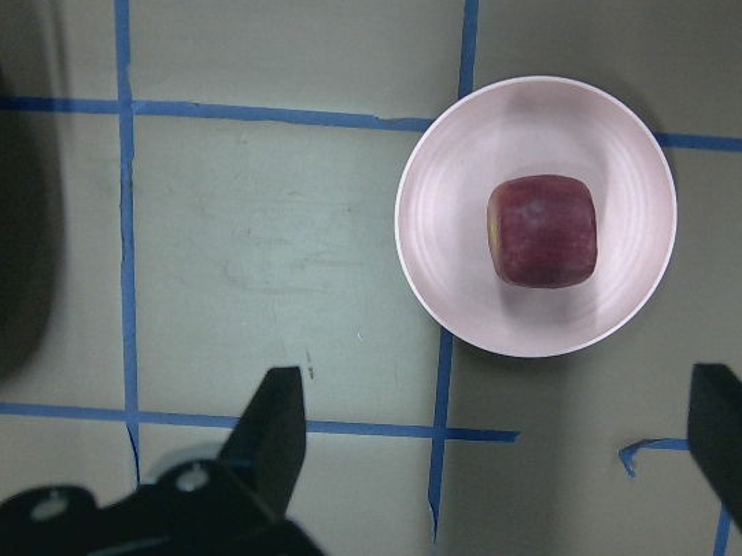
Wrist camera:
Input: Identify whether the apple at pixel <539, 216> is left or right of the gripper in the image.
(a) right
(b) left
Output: a
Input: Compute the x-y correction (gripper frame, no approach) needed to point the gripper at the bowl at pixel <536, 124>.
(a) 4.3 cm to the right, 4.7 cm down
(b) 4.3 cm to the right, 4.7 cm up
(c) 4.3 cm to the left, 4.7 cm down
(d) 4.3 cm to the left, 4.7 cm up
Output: b
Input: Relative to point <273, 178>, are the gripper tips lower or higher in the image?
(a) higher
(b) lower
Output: b
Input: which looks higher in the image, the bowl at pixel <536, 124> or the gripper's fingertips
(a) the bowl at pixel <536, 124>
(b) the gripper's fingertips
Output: a
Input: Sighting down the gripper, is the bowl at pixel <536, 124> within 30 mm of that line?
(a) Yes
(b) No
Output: b
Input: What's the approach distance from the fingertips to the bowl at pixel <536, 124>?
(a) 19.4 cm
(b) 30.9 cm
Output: b
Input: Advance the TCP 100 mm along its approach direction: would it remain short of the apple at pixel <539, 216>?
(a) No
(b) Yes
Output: b
